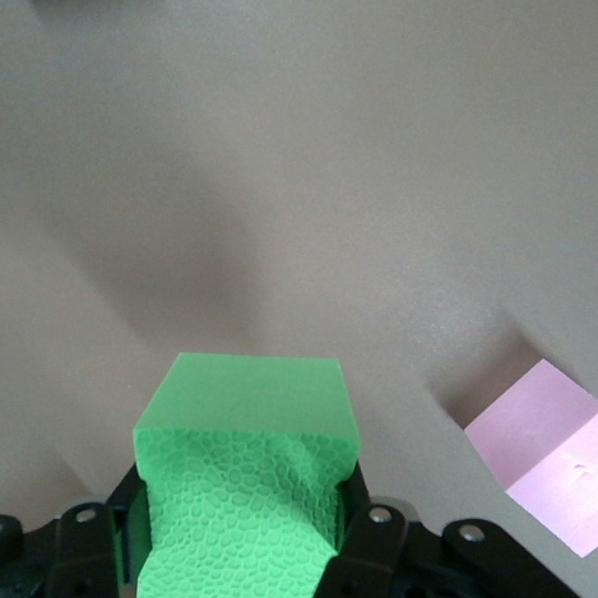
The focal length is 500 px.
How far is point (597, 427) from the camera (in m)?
0.230
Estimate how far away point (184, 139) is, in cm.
25.6
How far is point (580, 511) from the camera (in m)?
0.242
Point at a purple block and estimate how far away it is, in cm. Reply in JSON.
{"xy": [562, 455], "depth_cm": 23.5}
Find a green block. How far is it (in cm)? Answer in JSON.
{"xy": [247, 443], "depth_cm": 12.8}
